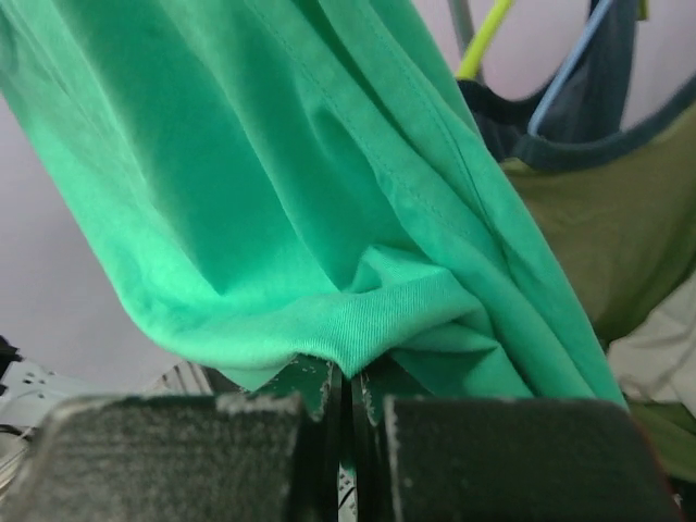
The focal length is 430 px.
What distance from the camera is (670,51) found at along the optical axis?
52.3 cm

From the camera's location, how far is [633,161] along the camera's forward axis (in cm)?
29.4

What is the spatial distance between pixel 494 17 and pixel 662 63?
0.432 meters

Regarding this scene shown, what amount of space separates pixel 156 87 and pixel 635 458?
16.3 centimetres

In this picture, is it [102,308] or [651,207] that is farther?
[102,308]

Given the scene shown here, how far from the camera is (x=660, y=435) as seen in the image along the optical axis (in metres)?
0.429

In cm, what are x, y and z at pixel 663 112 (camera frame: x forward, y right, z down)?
(28.6, 21.2, -10.4)

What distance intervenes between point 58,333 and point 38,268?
0.130 meters

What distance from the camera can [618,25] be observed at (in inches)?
13.74

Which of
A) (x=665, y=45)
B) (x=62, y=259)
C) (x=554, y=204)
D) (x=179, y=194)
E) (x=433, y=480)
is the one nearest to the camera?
(x=433, y=480)

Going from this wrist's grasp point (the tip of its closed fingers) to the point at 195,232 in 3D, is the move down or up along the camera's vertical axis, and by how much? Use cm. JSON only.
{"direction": "up", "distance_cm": 3.2}

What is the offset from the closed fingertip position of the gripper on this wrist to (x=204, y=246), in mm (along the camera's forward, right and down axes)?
(16, -55, -27)

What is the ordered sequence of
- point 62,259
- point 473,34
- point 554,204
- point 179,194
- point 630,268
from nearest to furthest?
point 179,194, point 554,204, point 630,268, point 473,34, point 62,259

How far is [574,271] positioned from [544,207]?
0.076 metres

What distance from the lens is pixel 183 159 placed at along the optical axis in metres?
0.155

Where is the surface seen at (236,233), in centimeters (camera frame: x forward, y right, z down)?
(16.4, -4.5, -1.2)

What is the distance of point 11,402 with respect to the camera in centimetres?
46.1

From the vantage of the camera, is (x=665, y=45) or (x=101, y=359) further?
(x=101, y=359)

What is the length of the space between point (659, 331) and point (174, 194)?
0.486m

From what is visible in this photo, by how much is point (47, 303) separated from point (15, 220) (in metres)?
0.155

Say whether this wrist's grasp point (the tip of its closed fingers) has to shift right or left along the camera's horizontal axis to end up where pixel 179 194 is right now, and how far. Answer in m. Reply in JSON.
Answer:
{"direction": "left", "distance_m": 0.062}

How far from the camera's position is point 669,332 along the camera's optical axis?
0.432 m

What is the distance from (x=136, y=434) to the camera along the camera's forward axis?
0.033 meters

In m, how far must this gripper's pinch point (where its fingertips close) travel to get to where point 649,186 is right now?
0.301

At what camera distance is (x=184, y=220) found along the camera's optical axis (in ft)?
0.529

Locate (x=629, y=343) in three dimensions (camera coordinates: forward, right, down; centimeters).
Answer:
(44.1, 29.0, 8.1)

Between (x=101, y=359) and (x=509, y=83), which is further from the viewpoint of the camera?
(x=101, y=359)
